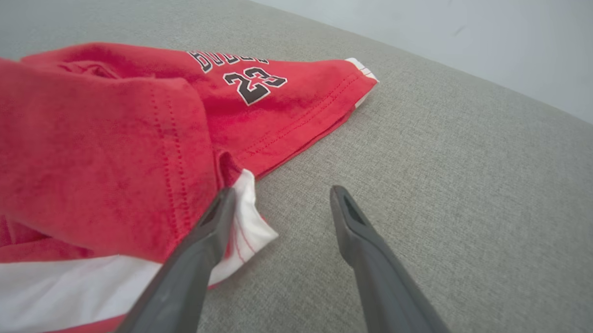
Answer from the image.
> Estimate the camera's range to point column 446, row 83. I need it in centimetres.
Roughly 24.3 centimetres.
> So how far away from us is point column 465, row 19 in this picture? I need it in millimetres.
About 385 millimetres.
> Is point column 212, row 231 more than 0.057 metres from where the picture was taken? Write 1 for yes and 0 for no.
1
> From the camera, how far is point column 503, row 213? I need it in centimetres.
Around 14.0 centimetres.
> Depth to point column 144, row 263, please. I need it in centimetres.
About 10.1 centimetres.
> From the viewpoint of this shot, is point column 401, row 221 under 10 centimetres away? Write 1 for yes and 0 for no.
0
